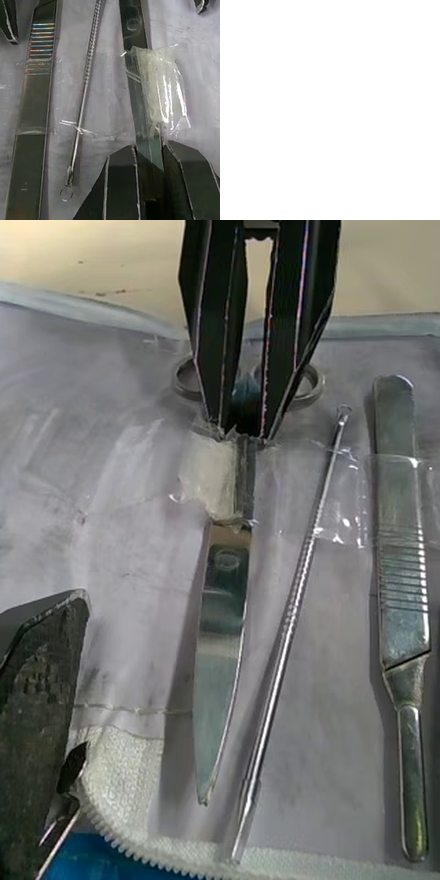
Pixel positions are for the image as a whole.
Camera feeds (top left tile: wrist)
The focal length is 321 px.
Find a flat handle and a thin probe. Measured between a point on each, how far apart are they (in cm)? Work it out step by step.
Flat handle: pixel (31, 129), depth ≈ 10.8 cm
Thin probe: pixel (88, 63), depth ≈ 11.7 cm
Gap across the image ≈ 3.0 cm
Depth gap = 11.7 - 10.8 = 0.9 cm
Total distance = √(gap across the image² + depth gap²) = √(3.0² + 0.9²) = 3.1 cm
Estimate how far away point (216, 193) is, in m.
0.07
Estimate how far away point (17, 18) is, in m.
0.12
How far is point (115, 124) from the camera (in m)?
0.11
